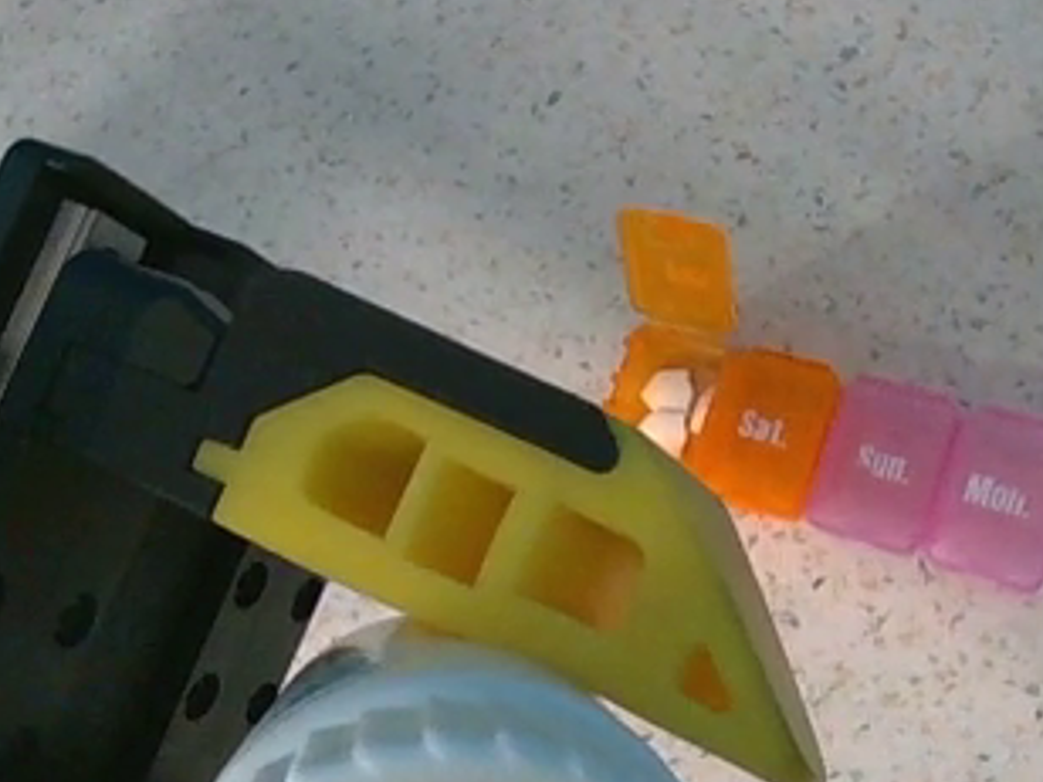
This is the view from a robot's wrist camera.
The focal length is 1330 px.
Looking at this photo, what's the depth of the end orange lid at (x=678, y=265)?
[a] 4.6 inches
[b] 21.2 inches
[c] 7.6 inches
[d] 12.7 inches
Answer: [d] 12.7 inches
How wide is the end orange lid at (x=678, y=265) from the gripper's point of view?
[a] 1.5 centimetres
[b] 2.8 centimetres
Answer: [b] 2.8 centimetres
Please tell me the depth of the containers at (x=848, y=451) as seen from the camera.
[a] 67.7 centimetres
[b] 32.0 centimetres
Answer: [b] 32.0 centimetres
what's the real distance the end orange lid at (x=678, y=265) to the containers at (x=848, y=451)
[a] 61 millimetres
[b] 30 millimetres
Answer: [a] 61 millimetres
